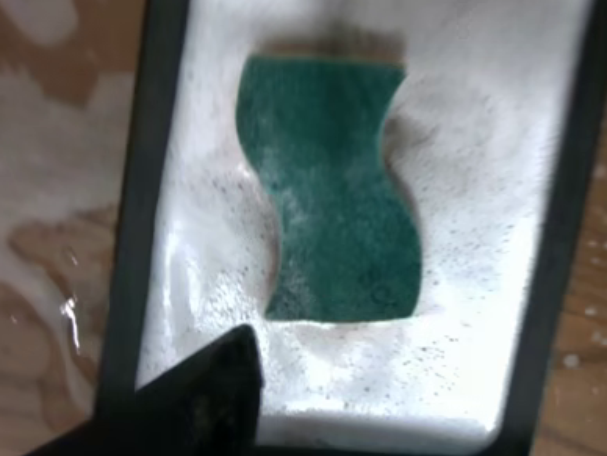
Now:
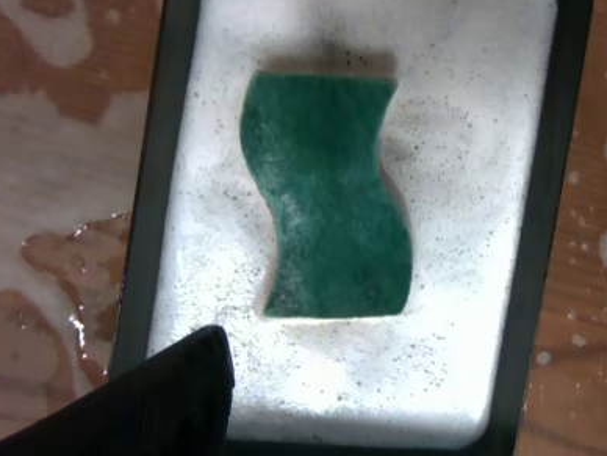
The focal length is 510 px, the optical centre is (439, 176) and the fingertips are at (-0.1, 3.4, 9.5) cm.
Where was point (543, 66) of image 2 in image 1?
[574, 47]
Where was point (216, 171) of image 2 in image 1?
[211, 160]
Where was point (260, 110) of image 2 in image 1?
[256, 98]
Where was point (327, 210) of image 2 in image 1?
[330, 209]
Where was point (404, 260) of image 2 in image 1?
[413, 260]
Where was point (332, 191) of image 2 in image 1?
[334, 188]
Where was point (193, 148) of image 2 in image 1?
[186, 134]
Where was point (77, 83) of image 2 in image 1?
[61, 63]
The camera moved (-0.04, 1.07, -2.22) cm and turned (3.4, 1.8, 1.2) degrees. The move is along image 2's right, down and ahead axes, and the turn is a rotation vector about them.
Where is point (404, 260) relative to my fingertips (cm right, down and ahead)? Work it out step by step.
Same point in image 1: (413, 260)
Lens distortion: small
Without the rotation = (413, 260) rotated by (-3.4, -1.8, -1.2) degrees = (399, 292)
Disparity in y = 292 - 260 = 32 px
Pixels from centre = 292 - 176 = 116 px
Depth = (focal length * move down - pixels from centre * move ahead) / disparity = (510 * 1.07 - 116 * (-2.22)) / 32 = (545.7 - (-257.52)) / 32 = 803.22 / 32 = 25.1 cm
Right of the camera = (x - centre x) * depth / focal length = (404 - 439) * 25.1 / 510 = -1.7 cm
Down from the camera = (y - centre y) * depth / focal length = (260 - 176) * 25.1 / 510 = 4.1 cm
Offset = (right, down, depth) - fingertips = (-1.7, 4.1, 25.1) - (-0.1, 3.4, 9.5) = (-1.6, 0.7, 15.6) cm
If I closed now, would that point be between the fingertips? no
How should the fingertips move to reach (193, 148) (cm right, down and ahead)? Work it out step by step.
Same point in image 1: (186, 134)
Lens distortion: small
Without the rotation = (186, 134) rotated by (-3.4, -1.8, -1.2) degrees = (166, 169)
Disparity in x = 166 - 193 = -27 px
Pixels from centre = 166 - 439 = -273 px
Depth = (focal length * move right - pixels from centre * move ahead) / disparity = (510 * (-0.04) - (-273) * (-2.22)) / (-27) = (-20.4 - 606.06) / (-27) = -626.46 / (-27) = 23.2 cm
Right of the camera = (x - centre x) * depth / focal length = (193 - 439) * 23.2 / 510 = -11.2 cm
Down from the camera = (y - centre y) * depth / focal length = (148 - 176) * 23.2 / 510 = -1.3 cm
Offset = (right, down, depth) - fingertips = (-11.2, -1.3, 23.2) - (-0.1, 3.4, 9.5) = (-11.1, -4.7, 13.7) cm
If I closed now, would that point be between the fingertips? no
